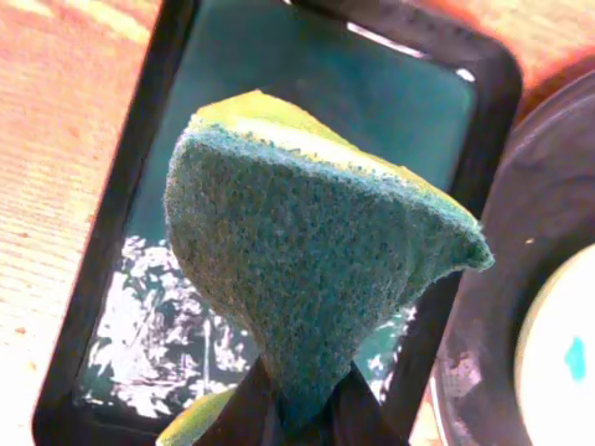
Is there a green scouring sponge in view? Yes
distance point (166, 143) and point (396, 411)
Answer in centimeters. Roughly 20.1 cm.
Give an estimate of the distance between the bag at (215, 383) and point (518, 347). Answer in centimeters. This photo doesn't show any bag.
